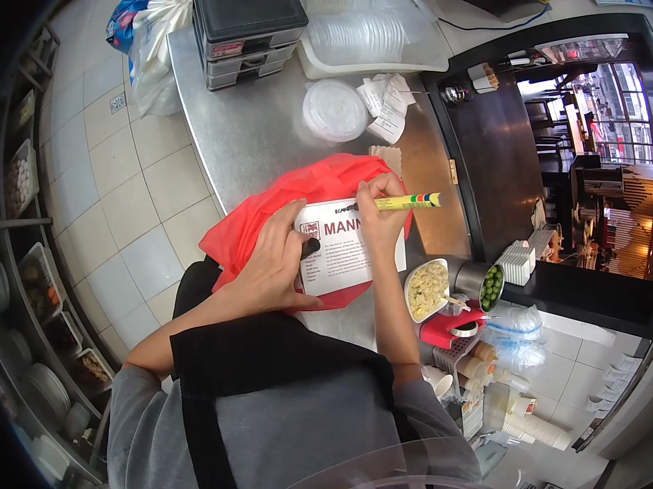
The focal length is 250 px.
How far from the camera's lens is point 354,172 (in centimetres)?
40.4

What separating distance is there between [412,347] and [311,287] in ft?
0.621

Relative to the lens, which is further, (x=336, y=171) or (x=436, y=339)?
(x=436, y=339)

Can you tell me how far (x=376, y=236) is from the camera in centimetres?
30.4

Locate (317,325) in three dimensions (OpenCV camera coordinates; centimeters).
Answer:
(-2.2, 17.6, 52.5)

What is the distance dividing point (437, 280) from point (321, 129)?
44.3cm

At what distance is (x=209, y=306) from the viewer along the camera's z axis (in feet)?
0.926

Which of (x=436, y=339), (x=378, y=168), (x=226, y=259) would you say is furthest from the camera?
(x=436, y=339)

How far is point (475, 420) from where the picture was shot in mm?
854

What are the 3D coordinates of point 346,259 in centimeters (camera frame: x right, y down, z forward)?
(2.9, 2.2, 35.6)

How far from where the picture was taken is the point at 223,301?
28.3 centimetres

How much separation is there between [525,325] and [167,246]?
1.558 metres

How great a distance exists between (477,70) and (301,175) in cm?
71.1

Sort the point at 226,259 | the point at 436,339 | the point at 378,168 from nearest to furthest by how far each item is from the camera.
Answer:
the point at 226,259
the point at 378,168
the point at 436,339

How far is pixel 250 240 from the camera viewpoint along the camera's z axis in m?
0.363

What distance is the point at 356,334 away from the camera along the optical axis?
588 millimetres

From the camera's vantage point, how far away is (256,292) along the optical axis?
0.934ft

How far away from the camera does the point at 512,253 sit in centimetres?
68.7

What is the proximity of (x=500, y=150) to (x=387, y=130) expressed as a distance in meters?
0.536

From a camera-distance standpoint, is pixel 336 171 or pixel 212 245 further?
pixel 336 171

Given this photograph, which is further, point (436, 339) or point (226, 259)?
point (436, 339)

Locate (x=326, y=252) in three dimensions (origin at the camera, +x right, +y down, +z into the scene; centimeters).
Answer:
(0.0, 1.1, 34.1)

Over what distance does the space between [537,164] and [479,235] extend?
2.162ft
